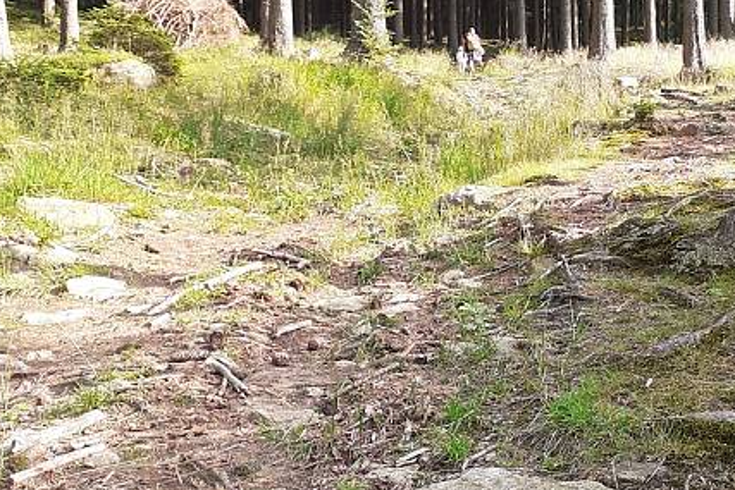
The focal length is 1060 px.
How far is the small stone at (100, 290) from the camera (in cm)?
655.5
